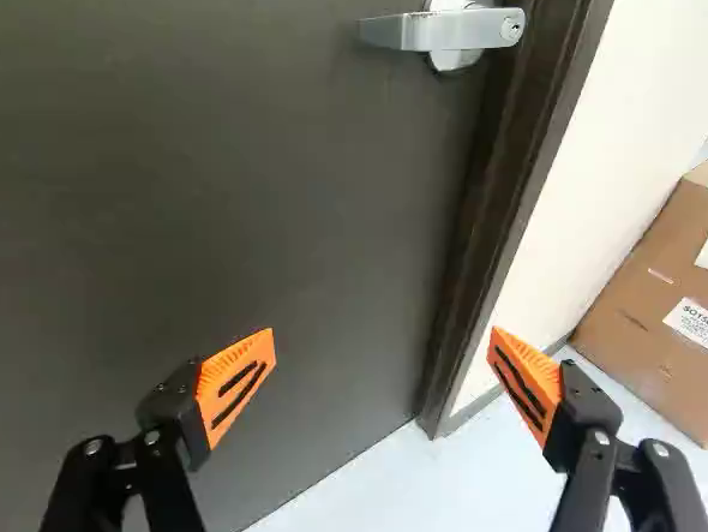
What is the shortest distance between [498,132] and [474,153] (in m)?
0.04

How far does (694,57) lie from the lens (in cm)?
37.8

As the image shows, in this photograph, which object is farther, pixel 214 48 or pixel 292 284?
pixel 292 284

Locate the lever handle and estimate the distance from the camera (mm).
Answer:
[401,30], 209 mm

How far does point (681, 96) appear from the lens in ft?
1.41

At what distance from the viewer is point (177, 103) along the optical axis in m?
0.22

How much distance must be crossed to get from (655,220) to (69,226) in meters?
1.18

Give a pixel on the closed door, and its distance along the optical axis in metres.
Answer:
(222,186), 0.269 metres

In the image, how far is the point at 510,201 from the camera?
14.31 inches

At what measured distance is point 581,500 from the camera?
78mm

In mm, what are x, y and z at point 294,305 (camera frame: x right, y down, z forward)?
(-79, 54, 392)

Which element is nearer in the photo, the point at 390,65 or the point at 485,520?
the point at 390,65

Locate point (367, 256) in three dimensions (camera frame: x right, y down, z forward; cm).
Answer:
(2.0, -1.3, 40.2)

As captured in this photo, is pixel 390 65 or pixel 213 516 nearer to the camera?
pixel 390 65

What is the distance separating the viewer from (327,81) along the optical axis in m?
0.26

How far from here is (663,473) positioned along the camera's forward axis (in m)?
0.08

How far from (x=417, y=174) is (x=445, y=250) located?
168 mm

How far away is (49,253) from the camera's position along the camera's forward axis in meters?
0.24

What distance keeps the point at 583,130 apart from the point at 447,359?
1.598ft
